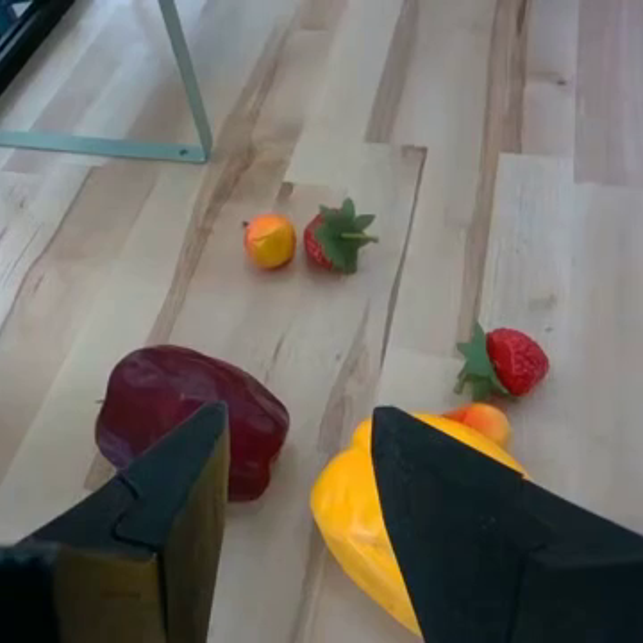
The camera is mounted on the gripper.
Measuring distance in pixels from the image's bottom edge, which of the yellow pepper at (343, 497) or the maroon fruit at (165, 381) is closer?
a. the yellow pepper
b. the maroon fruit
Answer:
a
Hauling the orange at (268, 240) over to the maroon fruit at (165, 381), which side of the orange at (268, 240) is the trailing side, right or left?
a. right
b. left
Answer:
a
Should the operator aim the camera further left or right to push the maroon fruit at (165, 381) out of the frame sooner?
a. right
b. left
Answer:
a
